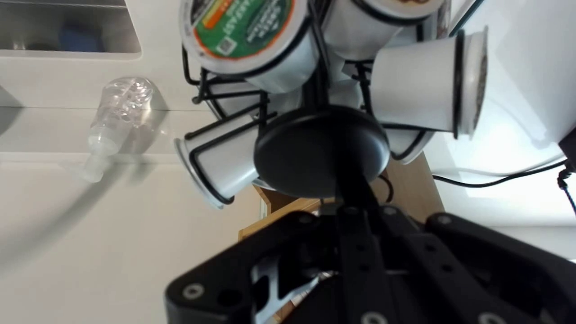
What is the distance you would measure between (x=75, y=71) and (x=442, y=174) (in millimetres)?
748

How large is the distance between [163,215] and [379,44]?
1.377 ft

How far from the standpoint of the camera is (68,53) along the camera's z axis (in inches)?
19.98

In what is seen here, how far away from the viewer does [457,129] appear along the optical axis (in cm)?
15.0

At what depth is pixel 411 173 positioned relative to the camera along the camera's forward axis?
1.202 feet

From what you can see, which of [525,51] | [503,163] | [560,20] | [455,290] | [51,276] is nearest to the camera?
[455,290]

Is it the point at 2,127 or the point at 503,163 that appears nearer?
the point at 2,127

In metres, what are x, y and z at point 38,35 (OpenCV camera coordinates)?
(-0.485, -0.247, 0.637)

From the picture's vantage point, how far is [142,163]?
0.541m

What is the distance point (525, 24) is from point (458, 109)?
1.495 ft

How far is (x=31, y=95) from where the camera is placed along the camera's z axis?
0.553 m

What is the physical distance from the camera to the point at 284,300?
0.113 metres

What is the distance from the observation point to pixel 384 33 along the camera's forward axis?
16.4cm

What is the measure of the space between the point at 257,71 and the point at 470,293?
109mm

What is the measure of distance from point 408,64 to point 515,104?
558 mm

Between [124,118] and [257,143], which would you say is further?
[124,118]

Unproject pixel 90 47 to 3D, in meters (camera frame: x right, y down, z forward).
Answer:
(-0.398, -0.231, 0.658)

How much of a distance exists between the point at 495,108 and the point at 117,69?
649 mm

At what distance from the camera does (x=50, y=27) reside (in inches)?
24.71

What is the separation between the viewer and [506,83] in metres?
0.555

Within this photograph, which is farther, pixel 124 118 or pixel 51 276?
pixel 124 118

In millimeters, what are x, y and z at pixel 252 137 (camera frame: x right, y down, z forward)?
(-20, -14, 175)

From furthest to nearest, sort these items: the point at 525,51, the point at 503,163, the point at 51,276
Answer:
the point at 503,163 > the point at 525,51 > the point at 51,276
